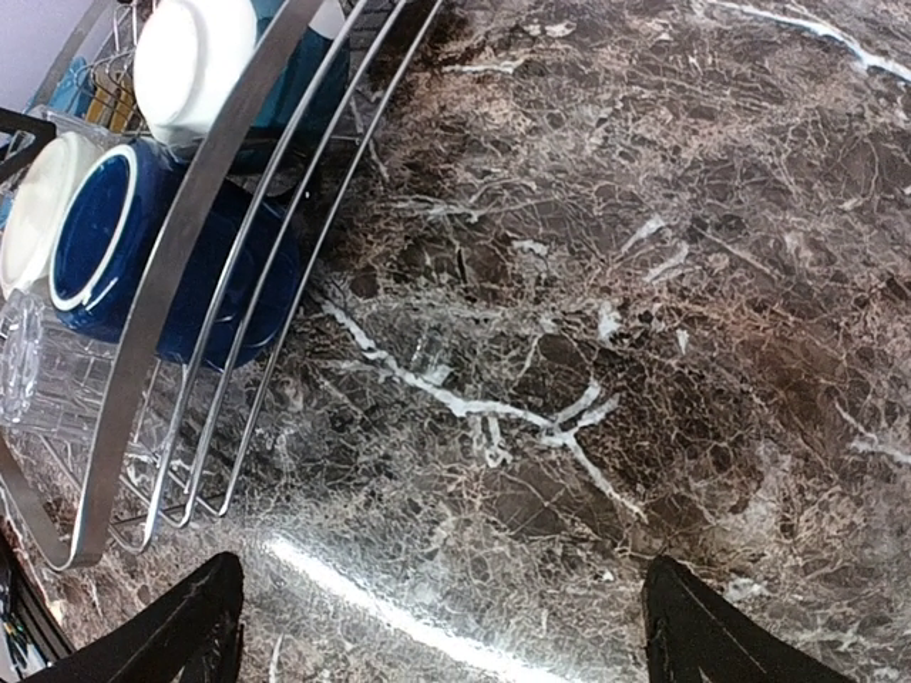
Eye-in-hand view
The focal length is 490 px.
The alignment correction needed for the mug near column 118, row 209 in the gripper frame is 12.2 centimeters to the left and 6.7 centimeters up.
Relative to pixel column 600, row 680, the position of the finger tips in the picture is higher.
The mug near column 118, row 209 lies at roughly 15.0 centimeters from the camera.
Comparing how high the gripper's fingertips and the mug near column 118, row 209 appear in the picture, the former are lower.
